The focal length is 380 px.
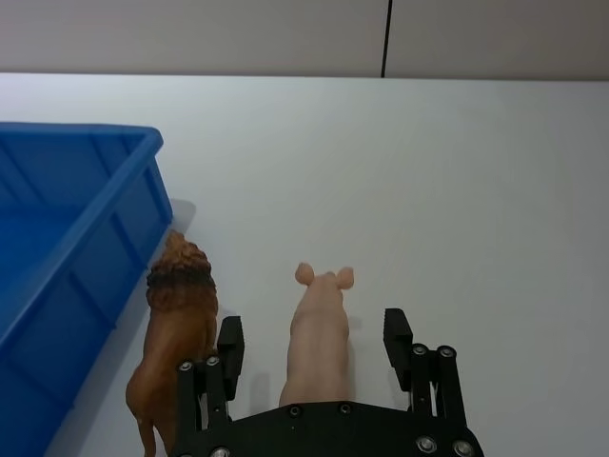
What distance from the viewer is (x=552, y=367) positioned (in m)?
0.209

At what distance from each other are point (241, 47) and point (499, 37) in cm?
31.0

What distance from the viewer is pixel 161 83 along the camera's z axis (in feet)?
1.582

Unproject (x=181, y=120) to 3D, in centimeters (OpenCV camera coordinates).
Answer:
(-13.6, -12.2, 41.8)

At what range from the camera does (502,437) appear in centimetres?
18.5

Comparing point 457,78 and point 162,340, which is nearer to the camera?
point 162,340

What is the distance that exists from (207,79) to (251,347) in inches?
15.07

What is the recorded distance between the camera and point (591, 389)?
0.200 meters

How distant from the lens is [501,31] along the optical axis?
426mm

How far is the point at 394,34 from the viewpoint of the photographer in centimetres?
44.4

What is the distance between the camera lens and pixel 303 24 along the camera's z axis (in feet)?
1.473

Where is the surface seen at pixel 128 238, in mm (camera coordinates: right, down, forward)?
(-111, 6, 239)

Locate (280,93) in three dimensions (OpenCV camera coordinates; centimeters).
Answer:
(-2.7, -16.3, 45.1)

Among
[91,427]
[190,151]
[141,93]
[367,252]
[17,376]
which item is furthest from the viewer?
[141,93]

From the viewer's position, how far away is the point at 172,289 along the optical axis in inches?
7.03

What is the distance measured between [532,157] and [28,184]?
1.445 feet

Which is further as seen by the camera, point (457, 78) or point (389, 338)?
point (457, 78)

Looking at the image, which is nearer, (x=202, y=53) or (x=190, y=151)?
(x=190, y=151)

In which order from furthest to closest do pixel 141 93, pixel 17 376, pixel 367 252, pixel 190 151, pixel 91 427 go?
1. pixel 141 93
2. pixel 190 151
3. pixel 367 252
4. pixel 91 427
5. pixel 17 376

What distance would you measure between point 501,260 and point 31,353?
0.926 ft

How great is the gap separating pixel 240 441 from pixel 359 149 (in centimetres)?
30.4

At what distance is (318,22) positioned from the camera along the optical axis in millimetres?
445

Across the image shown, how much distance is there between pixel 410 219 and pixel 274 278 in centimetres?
11.8
